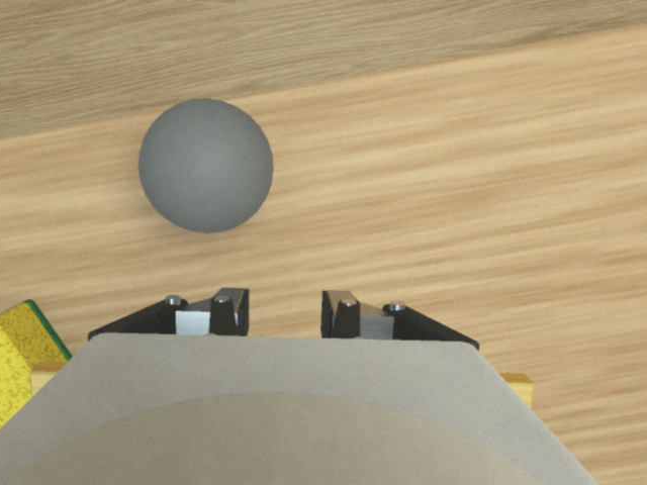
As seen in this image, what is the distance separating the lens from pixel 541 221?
298 millimetres

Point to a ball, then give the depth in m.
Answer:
(205,166), 0.208 m

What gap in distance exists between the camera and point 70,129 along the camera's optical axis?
0.26 m

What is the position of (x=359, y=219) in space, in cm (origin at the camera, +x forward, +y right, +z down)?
(28.8, 2.1, -1.4)

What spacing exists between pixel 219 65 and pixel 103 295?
65.4cm

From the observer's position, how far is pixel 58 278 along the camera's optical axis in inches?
11.01

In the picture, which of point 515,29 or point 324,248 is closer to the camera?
point 324,248

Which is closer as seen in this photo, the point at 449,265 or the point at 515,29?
the point at 449,265

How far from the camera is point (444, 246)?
0.973 ft

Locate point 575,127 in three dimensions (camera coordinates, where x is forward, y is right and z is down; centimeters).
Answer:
(28.7, 14.4, -6.6)

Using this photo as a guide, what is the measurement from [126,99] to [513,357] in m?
0.77

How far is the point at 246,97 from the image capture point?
0.875 ft

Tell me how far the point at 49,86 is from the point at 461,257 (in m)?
0.82

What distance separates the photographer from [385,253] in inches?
11.58

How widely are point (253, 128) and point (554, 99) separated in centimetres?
17.5

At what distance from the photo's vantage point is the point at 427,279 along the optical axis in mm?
300

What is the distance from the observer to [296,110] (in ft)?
0.89
